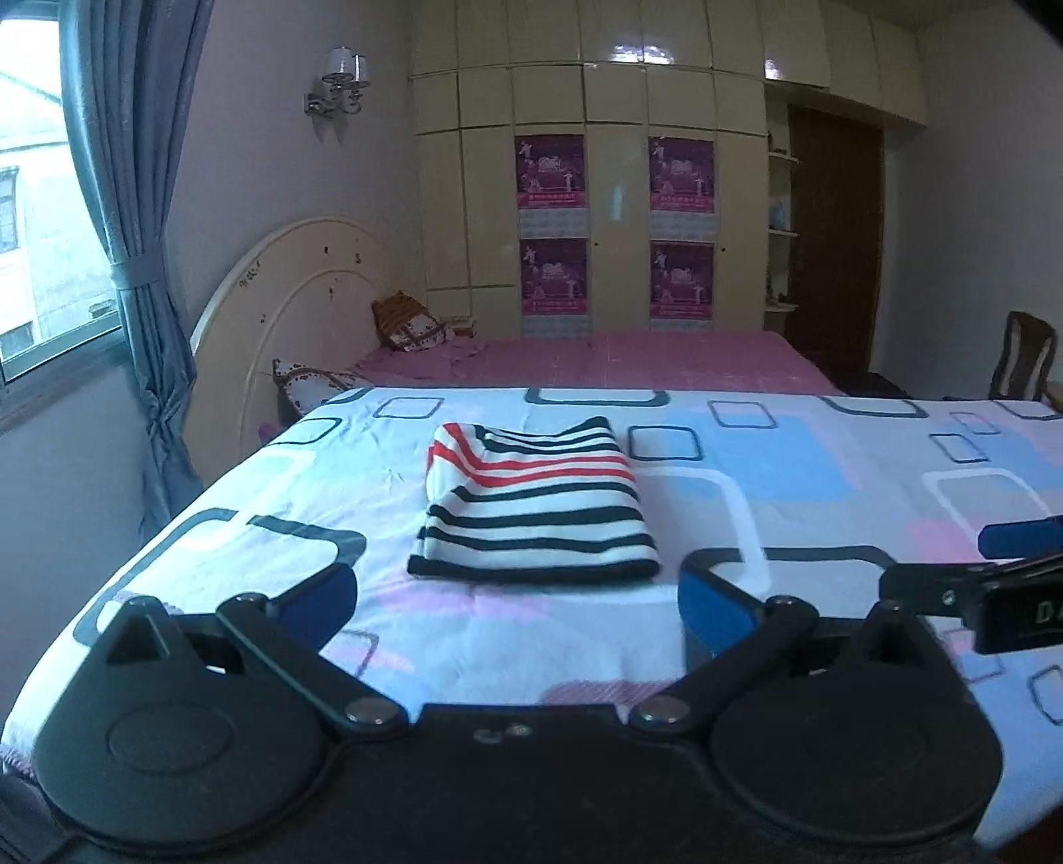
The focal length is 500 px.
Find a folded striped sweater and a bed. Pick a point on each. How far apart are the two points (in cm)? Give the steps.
Folded striped sweater: at (535, 509), depth ~ 47.8 cm
Bed: at (798, 466), depth ~ 58.1 cm
Offset in the image plane ~ 35.2 cm
Depth offset = 58.1 - 47.8 = 10.3 cm
Total distance = sqrt(offset in the image plane**2 + depth offset**2) = sqrt(35.2**2 + 10.3**2) = 36.7 cm
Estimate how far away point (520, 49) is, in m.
2.04
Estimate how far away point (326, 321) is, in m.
1.58
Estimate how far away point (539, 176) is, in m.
2.41
